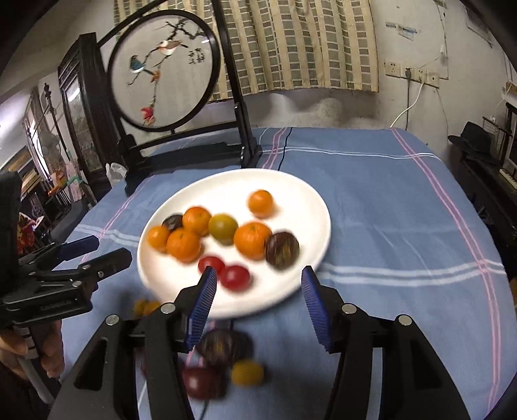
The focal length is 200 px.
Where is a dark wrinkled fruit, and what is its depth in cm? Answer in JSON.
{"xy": [280, 247], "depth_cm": 19.7}
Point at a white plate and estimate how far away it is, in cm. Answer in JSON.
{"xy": [302, 212], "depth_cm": 26.6}
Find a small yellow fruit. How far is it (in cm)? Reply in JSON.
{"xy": [246, 372], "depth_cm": 12.3}
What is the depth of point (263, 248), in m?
0.210
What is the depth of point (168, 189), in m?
0.410
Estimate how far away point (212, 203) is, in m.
0.323
